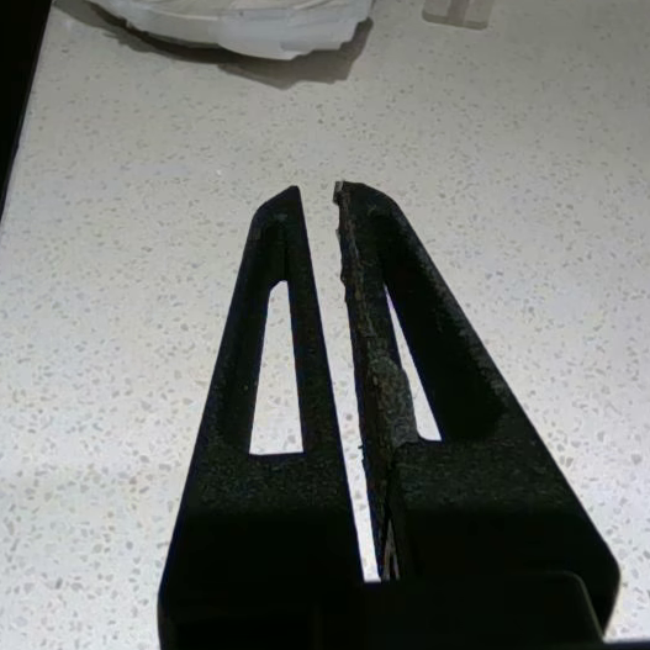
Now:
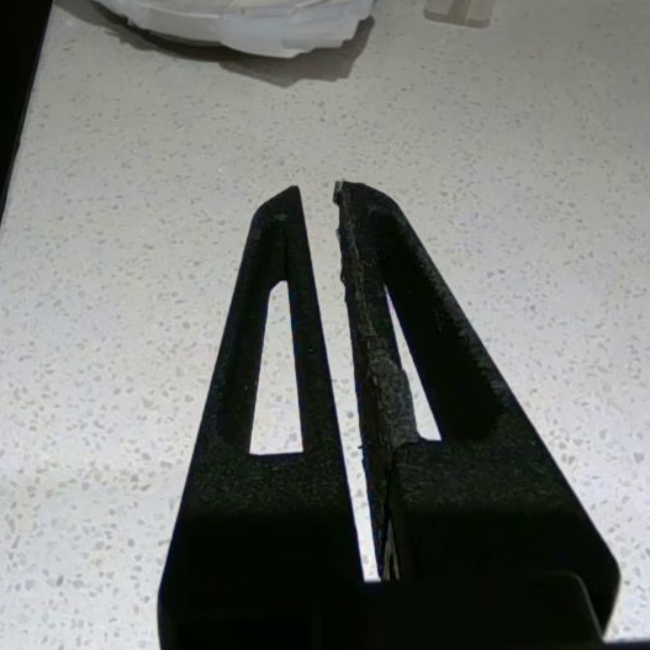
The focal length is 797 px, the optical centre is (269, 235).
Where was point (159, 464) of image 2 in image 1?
[158, 466]
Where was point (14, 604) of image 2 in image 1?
[12, 607]
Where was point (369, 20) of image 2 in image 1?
[367, 22]
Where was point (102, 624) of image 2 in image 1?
[101, 627]
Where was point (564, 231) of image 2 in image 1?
[562, 233]
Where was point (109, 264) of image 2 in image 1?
[107, 266]
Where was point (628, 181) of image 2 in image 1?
[626, 183]
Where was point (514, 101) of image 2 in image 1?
[513, 103]
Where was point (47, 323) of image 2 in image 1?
[46, 326]
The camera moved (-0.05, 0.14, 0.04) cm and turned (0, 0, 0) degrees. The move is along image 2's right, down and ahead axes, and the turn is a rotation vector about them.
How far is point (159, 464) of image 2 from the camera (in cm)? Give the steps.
Match in image 1: (158, 466)
Lens distortion: small
Corrected for the turn = (158, 466) rotated by (0, 0, 0) degrees = (158, 466)
Disparity in y = 466 - 464 = 2 px, too small to triangulate
Depth by eye: about 33.7 cm
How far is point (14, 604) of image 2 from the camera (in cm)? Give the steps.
Match in image 1: (12, 607)
Lens distortion: small
Corrected for the turn = (12, 607) rotated by (0, 0, 0) degrees = (12, 607)
Disparity in y = 607 - 604 = 3 px, too small to triangulate
Depth by eye: about 30.0 cm
